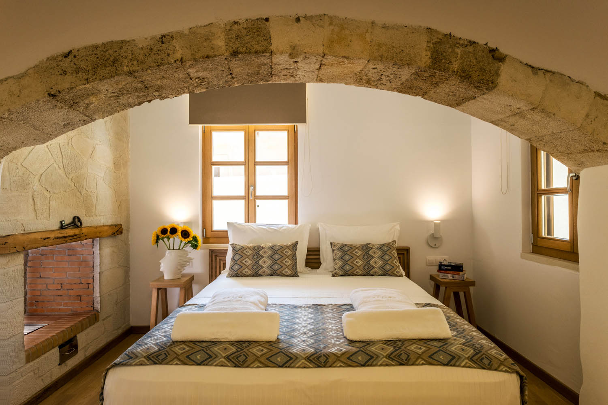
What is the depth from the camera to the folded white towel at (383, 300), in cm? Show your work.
Edges: (350, 299), (408, 297)
True size across the line of sight ≈ 34.7 cm
Size in pixels = √((408 - 350)² + (299 - 297)²) = 58 px
Focal length ≈ 360 px
Depth = focal length · true size / size in pixels = 360 · 34.7 / 58 = 215.4 cm
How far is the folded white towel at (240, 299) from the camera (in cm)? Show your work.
Edges: (208, 301), (268, 300)
True size across the line of sight ≈ 35.1 cm
Size in pixels = √((268 - 208)² + (301 - 300)²) = 60 px
Depth = focal length · true size / size in pixels = 360 · 35.1 / 60 = 210.6 cm
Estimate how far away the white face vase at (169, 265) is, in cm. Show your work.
Edges: (171, 250), (171, 279)
True size across the line of sight ≈ 27.0 cm
Size in pixels = 279 - 250 = 29 px
Depth = focal length · true size / size in pixels = 360 · 27.0 / 29 = 335.2 cm
